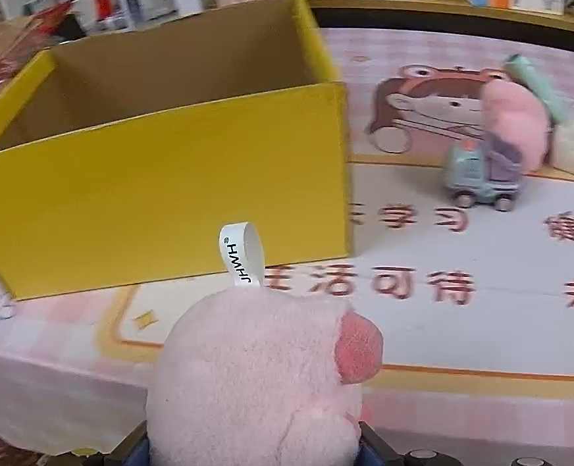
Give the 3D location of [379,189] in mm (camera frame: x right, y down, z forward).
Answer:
(71, -35, 374)

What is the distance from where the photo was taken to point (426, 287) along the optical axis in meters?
0.295

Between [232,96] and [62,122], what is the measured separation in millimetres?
168

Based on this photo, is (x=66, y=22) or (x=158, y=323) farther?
(x=66, y=22)

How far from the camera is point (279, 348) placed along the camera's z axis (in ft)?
0.386

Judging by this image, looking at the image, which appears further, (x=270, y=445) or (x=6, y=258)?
(x=6, y=258)

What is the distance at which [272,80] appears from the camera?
1.513 feet

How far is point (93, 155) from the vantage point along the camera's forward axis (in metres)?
0.259

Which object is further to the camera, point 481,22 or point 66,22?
point 66,22

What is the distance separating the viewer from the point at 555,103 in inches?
14.61

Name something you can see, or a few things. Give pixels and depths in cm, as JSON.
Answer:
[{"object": "pink checked tablecloth", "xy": [532, 352], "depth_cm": 25.0}, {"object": "yellow box", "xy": [164, 187], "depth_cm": 27.8}, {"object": "pink plush toy", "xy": [256, 405], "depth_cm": 11.1}, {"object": "toy truck", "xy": [483, 174], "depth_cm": 33.3}]

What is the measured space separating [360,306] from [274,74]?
26.4 centimetres

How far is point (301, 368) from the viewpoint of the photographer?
0.116 metres

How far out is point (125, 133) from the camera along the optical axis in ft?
0.824

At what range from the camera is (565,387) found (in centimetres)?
23.0

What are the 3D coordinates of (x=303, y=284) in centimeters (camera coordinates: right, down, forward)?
(1.0, 3.2, 30.7)

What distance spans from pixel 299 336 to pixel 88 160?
193mm

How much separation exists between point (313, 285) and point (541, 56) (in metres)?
0.521
